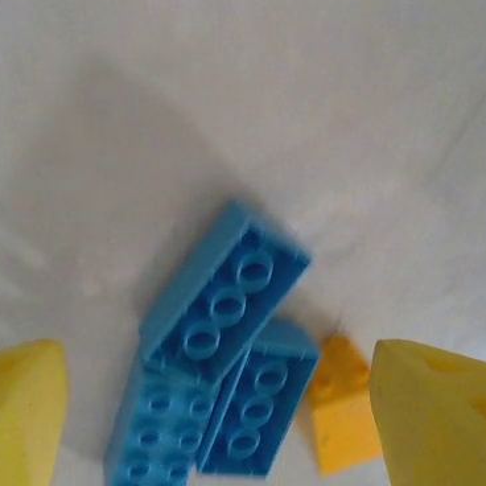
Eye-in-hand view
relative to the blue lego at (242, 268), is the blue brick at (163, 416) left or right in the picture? left
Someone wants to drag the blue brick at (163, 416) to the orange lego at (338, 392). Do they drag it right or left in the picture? right
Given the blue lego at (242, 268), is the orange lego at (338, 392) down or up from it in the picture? down
